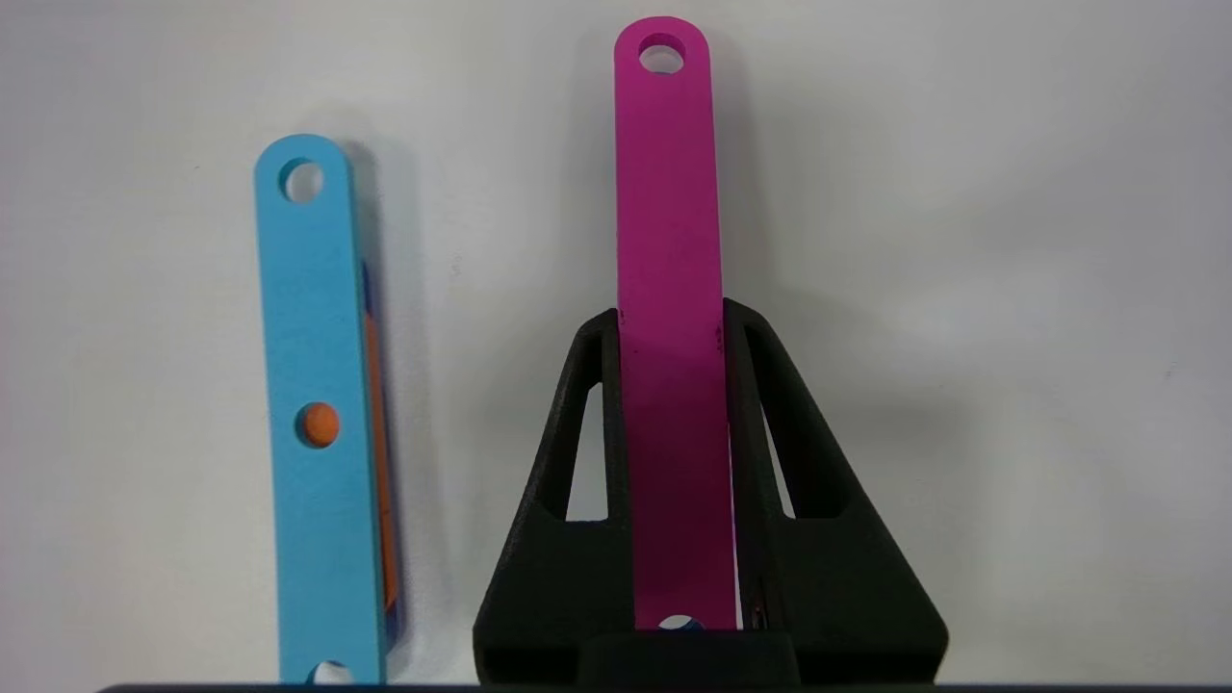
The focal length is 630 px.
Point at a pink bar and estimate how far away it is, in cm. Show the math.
Location: (670, 242)
Edge pixels: (617, 327), (723, 321)
Size in pixels = sqrt((723 - 617)^2 + (327 - 321)^2) = 106 px
Physical size: about 2.0 cm
Distance = focal length * physical size / size in pixels = 630 * 2.0 / 106 = 11.9 cm
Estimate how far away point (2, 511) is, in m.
0.137
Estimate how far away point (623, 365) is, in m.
0.119
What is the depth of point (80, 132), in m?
0.143
